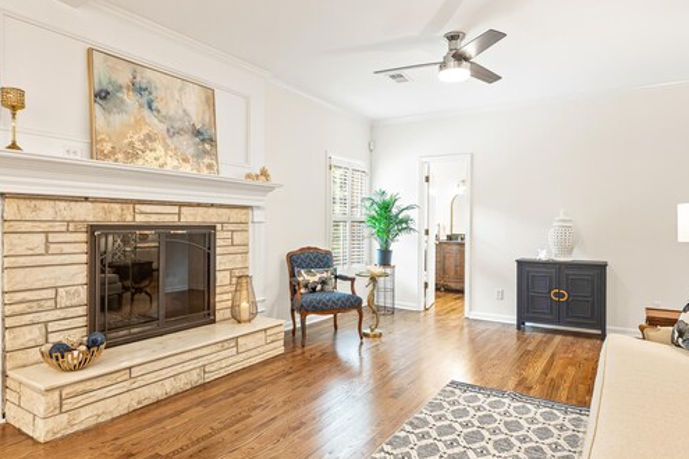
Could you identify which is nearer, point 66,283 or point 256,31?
point 66,283

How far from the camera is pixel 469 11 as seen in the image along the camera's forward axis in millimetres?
3179

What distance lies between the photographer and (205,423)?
2859mm

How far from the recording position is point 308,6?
319 cm

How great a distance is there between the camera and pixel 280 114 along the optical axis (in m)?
5.07

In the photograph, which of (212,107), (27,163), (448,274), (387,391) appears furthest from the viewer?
(448,274)

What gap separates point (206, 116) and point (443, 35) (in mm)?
2126

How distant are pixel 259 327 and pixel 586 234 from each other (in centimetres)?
384

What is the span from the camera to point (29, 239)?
2905 millimetres

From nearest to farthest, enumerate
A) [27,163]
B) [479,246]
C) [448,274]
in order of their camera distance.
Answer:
[27,163]
[479,246]
[448,274]

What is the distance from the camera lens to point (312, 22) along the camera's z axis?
3455mm

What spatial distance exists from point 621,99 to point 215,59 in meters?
4.39

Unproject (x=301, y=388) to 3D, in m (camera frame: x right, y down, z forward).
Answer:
(-0.32, 1.17, 3.43)

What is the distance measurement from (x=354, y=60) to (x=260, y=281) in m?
2.35

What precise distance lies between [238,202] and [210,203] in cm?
31

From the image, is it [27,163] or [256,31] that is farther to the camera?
[256,31]

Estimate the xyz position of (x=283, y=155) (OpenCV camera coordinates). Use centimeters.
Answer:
(-68, -84, 512)

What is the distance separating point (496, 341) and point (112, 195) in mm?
3885

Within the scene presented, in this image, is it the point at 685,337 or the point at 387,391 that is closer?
the point at 685,337

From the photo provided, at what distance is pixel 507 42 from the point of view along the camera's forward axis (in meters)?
3.75

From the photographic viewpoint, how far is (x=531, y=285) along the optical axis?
527 cm

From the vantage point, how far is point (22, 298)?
289 centimetres

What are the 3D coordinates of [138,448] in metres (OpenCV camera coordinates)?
(-1.12, 1.19, 2.55)
